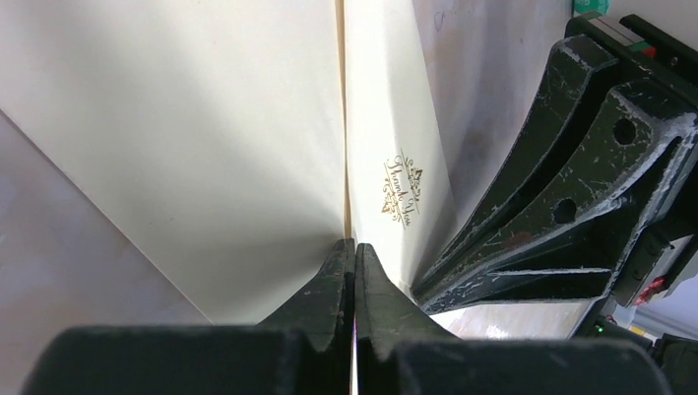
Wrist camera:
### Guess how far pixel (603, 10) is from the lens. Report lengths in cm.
21.2

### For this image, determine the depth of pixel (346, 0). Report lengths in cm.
12.2

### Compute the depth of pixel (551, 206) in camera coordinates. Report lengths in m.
0.146

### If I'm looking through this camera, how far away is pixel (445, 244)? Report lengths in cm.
20.2

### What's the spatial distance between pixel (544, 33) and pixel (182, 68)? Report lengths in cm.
18.7

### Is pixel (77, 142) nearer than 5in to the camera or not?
Yes

